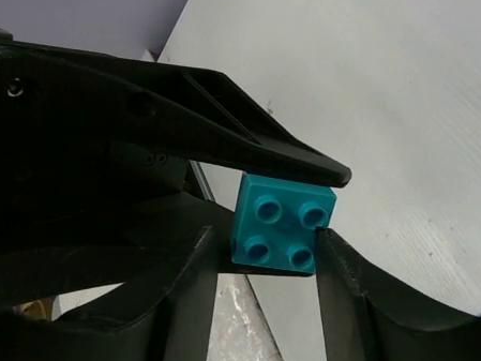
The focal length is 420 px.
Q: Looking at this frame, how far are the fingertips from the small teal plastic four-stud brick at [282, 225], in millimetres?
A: That's about 7 mm.
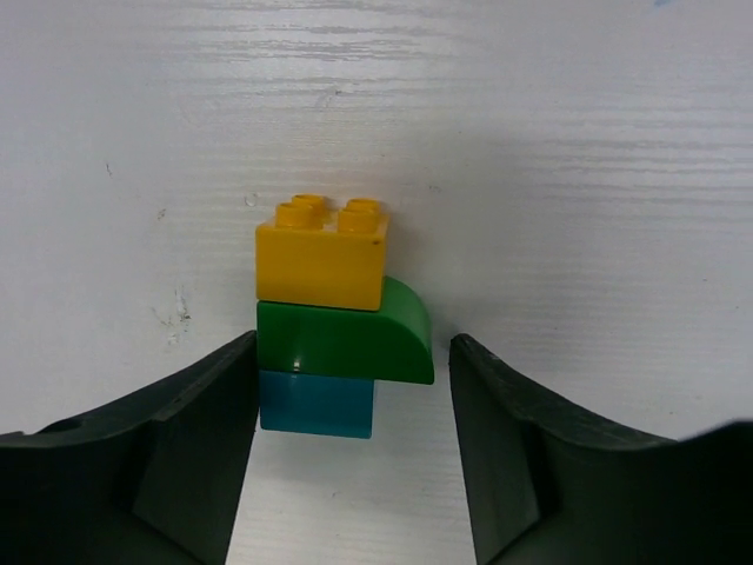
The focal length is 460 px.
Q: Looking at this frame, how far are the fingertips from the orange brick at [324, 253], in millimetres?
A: That's about 48 mm.
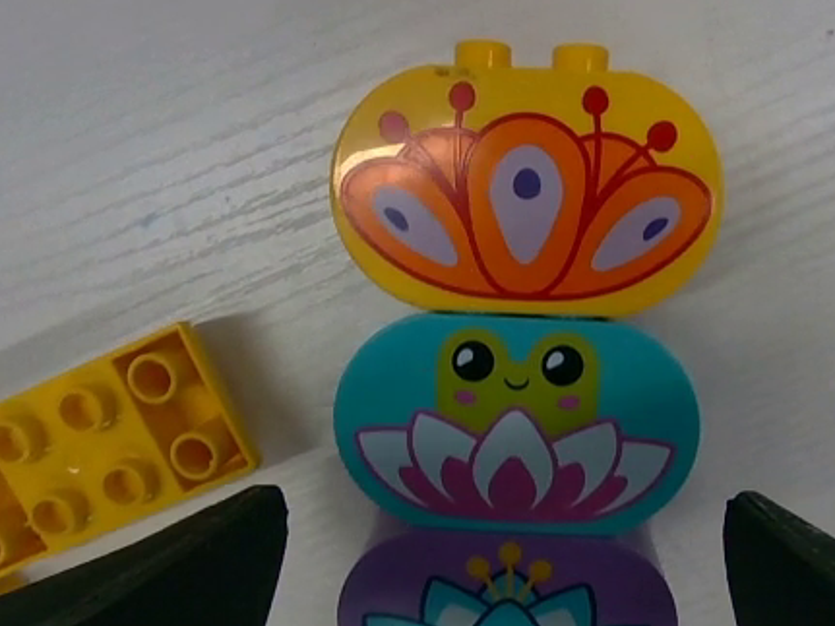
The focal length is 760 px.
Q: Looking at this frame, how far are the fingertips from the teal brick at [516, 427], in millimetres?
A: That's about 26 mm.
